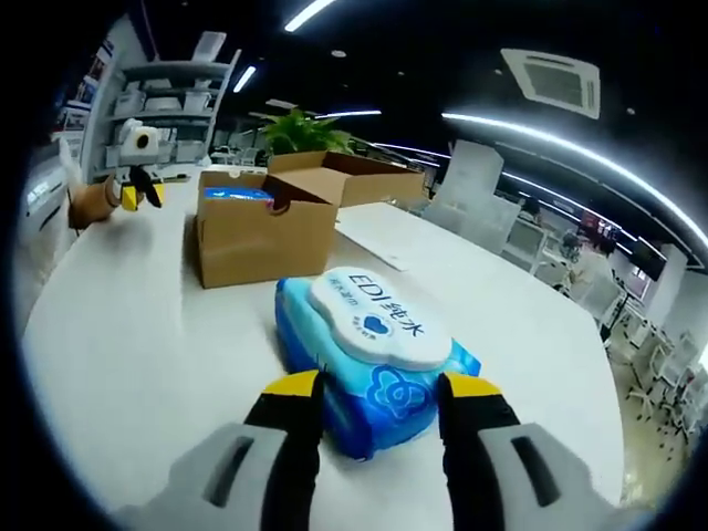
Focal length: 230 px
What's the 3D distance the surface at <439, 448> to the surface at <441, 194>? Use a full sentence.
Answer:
From the surface at <439, 448> to the surface at <441, 194> it is 121.2 cm.
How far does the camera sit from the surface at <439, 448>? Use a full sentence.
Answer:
The surface at <439, 448> is at a depth of 11.8 cm.
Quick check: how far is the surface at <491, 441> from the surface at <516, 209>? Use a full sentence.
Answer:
The estimated distance from the surface at <516, 209> to the surface at <491, 441> is 111.9 cm.
